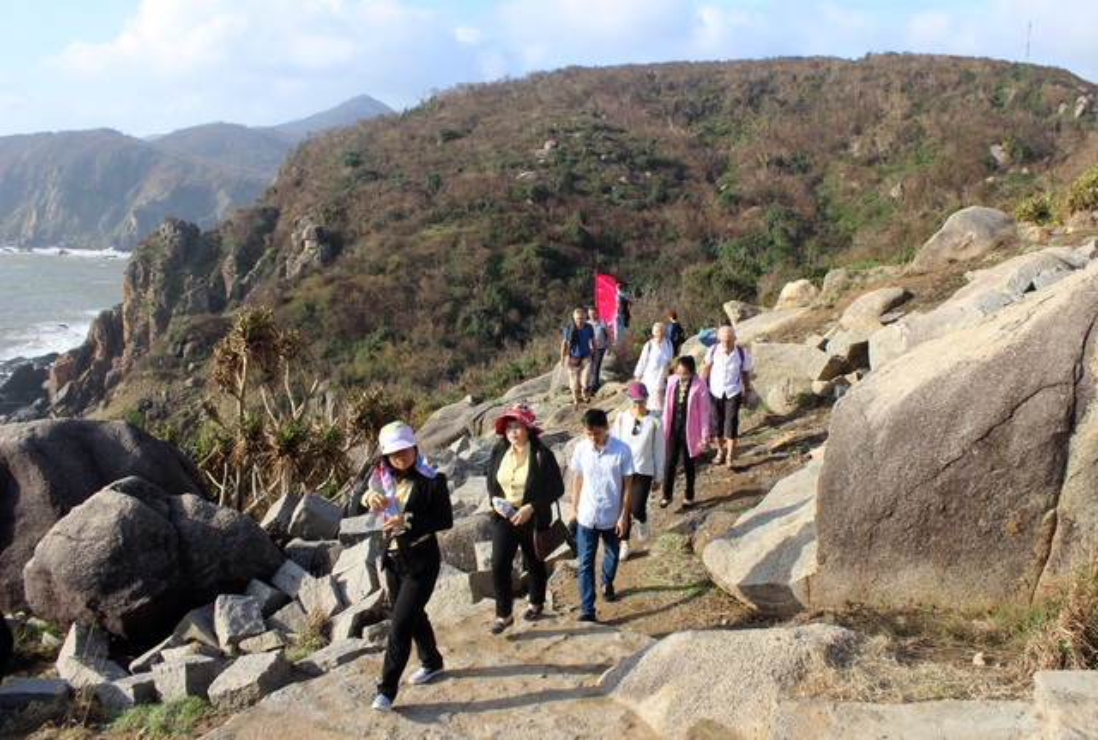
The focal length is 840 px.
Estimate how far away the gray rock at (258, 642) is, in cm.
665.2
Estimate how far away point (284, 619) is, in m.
7.000
